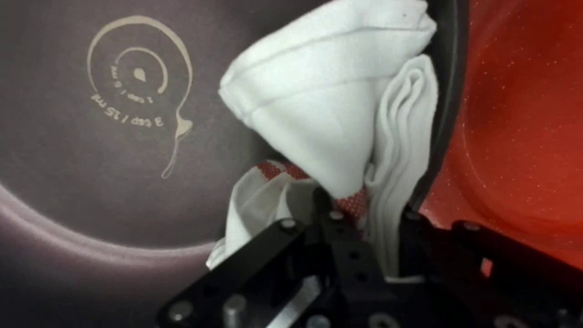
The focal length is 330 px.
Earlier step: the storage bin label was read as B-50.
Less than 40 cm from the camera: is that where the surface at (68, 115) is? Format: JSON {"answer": true}
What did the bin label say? B-50
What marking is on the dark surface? Pale curved lines with a drop and lettering
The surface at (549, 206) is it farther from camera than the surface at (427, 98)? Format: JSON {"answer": true}
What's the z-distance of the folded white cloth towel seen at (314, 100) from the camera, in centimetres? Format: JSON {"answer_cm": 13.5}
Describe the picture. A black gripper holds a bunched white cloth with red patches over a dark pan-like surface, with a shiny red surface to the right.
